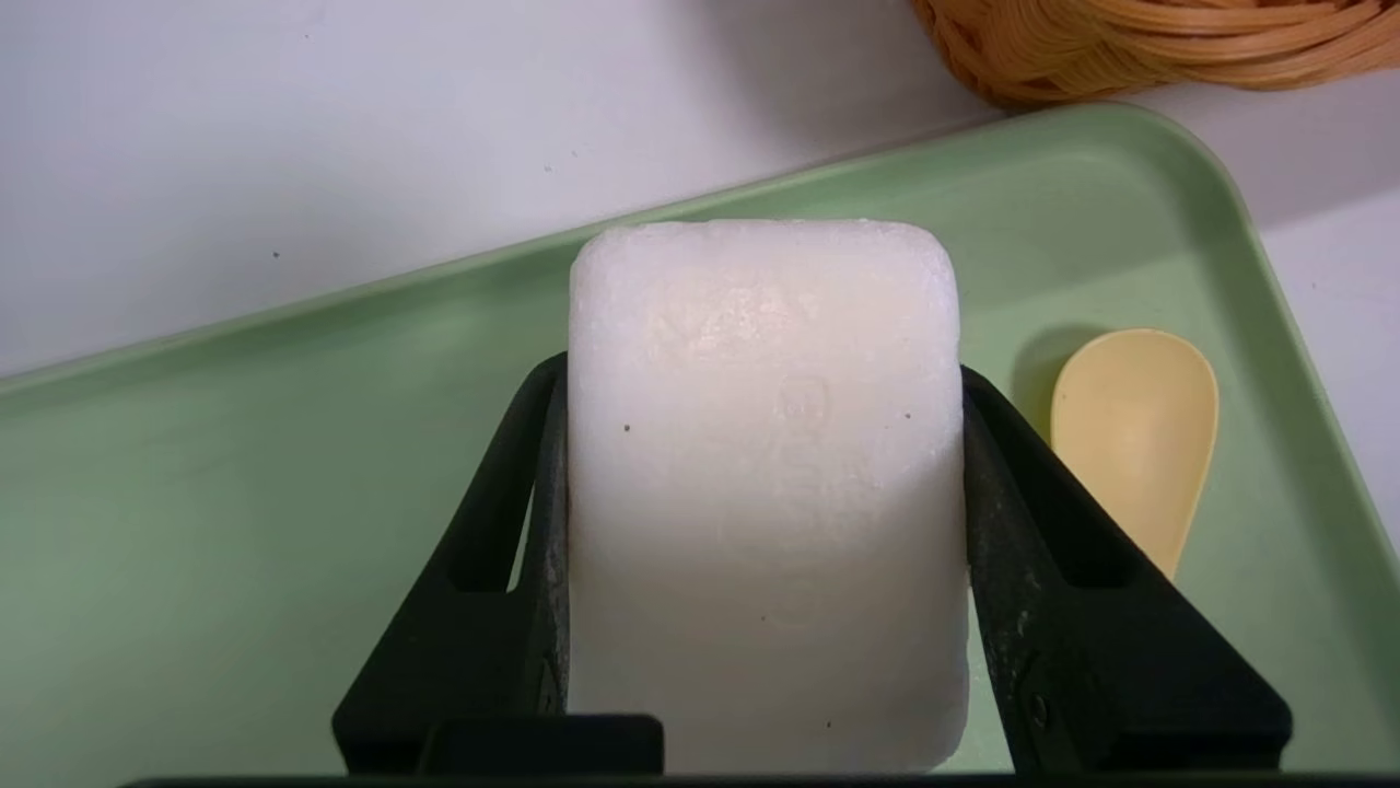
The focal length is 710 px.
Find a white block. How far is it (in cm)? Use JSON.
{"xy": [770, 554], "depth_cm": 10.8}
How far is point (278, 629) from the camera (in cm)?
15.0
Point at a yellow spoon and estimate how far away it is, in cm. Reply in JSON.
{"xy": [1134, 412], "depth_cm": 16.2}
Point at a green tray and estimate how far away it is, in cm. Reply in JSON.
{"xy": [241, 458], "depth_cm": 15.5}
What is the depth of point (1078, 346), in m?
0.173
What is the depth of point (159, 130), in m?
0.167
